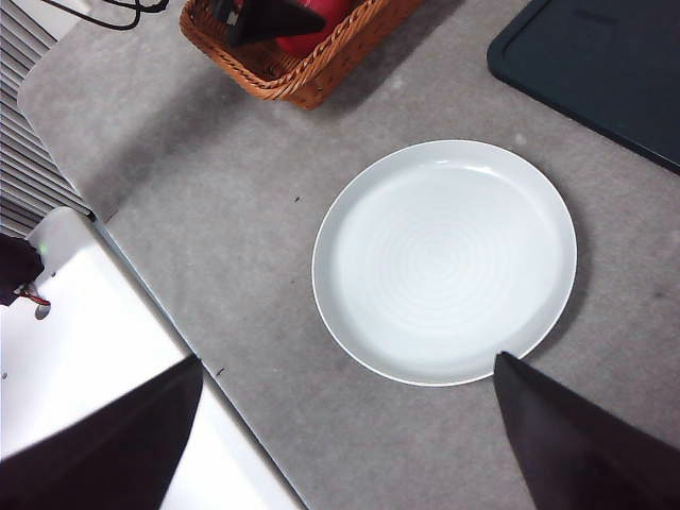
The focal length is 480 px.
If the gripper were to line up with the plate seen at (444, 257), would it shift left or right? right
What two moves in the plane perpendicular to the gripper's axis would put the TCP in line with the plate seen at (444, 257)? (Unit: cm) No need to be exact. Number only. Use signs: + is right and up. (7, -6)
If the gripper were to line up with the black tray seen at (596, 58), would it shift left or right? right
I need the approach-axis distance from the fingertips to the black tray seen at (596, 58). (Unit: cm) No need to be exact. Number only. 29
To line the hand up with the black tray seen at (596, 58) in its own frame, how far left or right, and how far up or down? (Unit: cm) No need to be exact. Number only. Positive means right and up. (19, 8)
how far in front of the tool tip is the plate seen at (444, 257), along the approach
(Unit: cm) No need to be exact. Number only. 22
